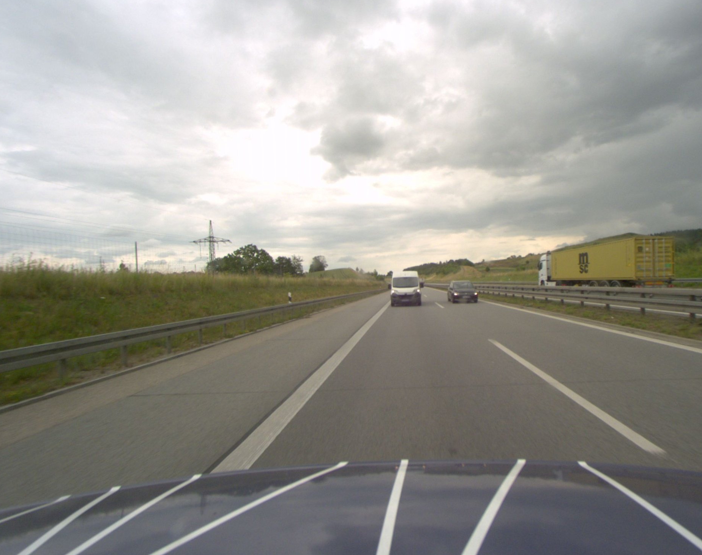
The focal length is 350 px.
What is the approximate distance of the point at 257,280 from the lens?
23171 millimetres

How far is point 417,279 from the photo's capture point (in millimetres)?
26913

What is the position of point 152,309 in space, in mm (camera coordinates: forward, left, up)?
(12461, 6265, -1080)

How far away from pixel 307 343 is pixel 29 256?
24.6ft

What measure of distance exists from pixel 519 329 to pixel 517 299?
13.6 meters

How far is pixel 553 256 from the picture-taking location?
30.1m

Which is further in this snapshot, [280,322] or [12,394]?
[280,322]

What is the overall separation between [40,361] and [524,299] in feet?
72.1

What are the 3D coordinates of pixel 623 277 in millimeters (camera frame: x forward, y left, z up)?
(19587, -17529, -5)

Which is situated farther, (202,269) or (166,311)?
(202,269)

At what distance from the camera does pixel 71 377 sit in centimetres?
743

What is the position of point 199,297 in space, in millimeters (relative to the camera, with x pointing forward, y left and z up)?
(15810, 6162, -874)

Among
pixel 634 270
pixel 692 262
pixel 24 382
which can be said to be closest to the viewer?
pixel 24 382

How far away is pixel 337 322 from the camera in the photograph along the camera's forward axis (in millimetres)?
15453

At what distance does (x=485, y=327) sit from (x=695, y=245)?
1502 cm

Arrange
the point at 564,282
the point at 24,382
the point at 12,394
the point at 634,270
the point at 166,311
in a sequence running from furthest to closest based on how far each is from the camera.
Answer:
1. the point at 564,282
2. the point at 634,270
3. the point at 166,311
4. the point at 24,382
5. the point at 12,394

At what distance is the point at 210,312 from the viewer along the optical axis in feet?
48.4

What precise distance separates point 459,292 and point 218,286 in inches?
695

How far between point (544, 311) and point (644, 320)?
600cm

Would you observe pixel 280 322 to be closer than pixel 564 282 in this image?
Yes

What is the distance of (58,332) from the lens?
8.91 m

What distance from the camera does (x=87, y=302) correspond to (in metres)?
10.8

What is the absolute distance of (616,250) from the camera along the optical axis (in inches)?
805
